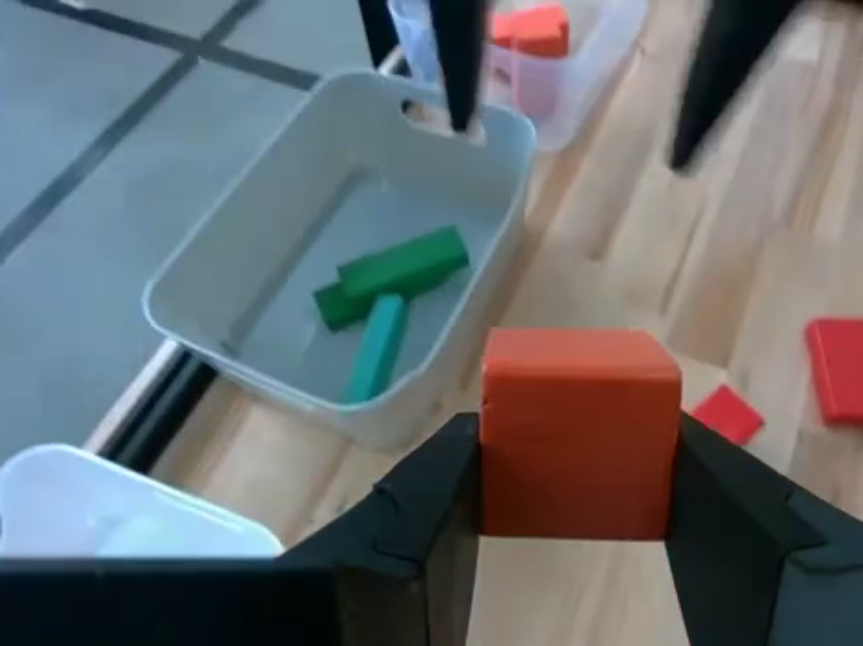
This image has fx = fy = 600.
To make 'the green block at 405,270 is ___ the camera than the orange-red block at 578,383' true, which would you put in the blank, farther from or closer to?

Farther from

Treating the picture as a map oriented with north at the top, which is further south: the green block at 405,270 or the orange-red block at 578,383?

The orange-red block

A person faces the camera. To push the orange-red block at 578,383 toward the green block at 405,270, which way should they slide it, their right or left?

Right

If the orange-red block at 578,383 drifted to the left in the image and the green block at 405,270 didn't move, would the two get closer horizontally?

Yes

